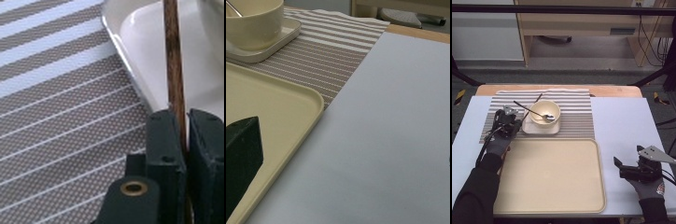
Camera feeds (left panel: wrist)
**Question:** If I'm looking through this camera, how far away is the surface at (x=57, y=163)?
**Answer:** About 16 cm.

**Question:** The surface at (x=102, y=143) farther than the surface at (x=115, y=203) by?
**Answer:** About 10 cm.

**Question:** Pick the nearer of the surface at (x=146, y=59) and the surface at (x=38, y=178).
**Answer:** The surface at (x=38, y=178).

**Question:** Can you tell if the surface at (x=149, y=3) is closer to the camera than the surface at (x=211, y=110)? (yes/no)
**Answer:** No.

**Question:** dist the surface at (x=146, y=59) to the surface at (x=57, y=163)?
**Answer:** About 8 cm.

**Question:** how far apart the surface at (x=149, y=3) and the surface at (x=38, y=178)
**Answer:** About 13 cm.

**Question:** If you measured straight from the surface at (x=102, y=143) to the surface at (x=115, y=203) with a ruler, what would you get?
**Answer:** About 10 cm.

